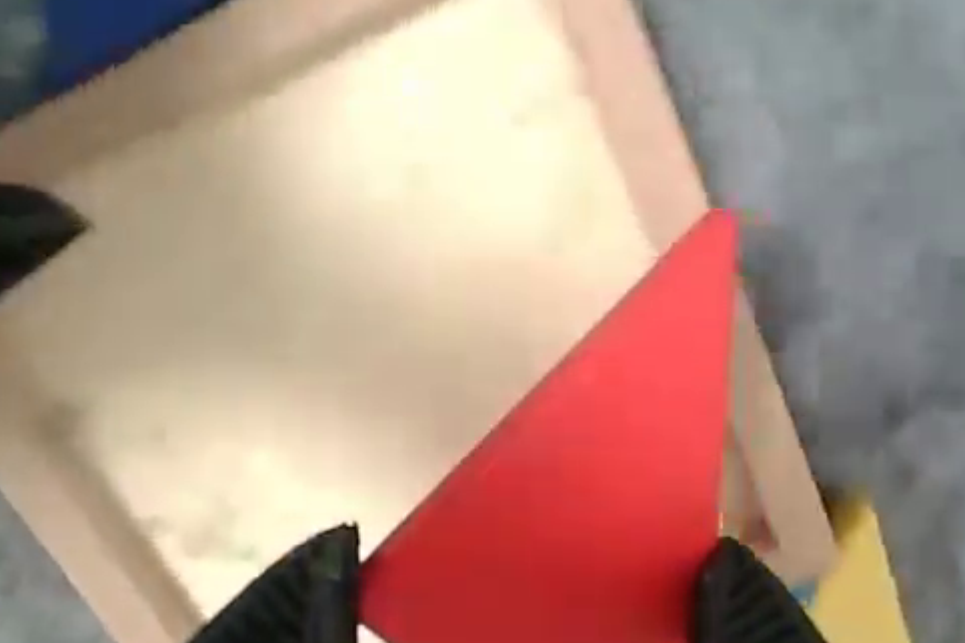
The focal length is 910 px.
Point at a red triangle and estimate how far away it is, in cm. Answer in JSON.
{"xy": [535, 581], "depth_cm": 12.4}
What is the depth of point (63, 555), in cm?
15.7
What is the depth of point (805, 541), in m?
0.161
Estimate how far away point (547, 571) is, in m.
0.124
